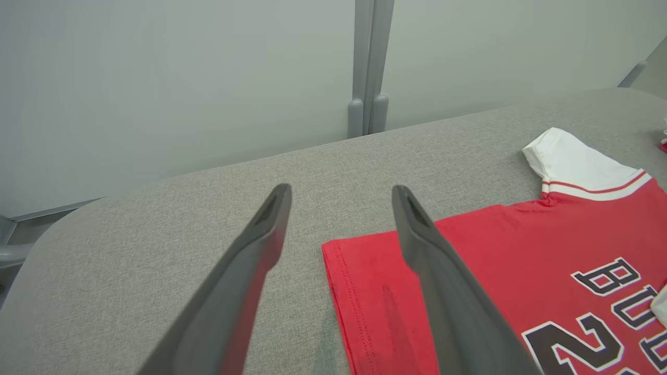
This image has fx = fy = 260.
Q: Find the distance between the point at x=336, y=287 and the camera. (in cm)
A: 23.2
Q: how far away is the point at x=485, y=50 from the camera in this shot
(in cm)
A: 61.2
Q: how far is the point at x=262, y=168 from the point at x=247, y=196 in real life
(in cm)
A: 5.1
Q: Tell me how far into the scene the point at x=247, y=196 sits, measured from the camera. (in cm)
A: 30.8
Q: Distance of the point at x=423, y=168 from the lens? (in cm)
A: 32.5
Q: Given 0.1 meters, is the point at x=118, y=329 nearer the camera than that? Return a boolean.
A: False
